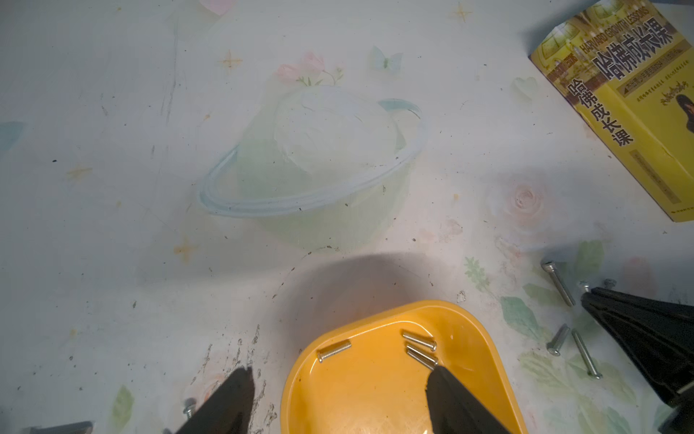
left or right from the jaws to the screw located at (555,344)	right
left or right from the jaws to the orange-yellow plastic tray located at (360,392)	right
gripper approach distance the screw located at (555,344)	4.6 inches
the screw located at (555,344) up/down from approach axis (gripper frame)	down by 5.0 inches
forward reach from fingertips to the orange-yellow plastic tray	3.0 inches
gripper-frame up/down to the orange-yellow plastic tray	down by 5.4 inches
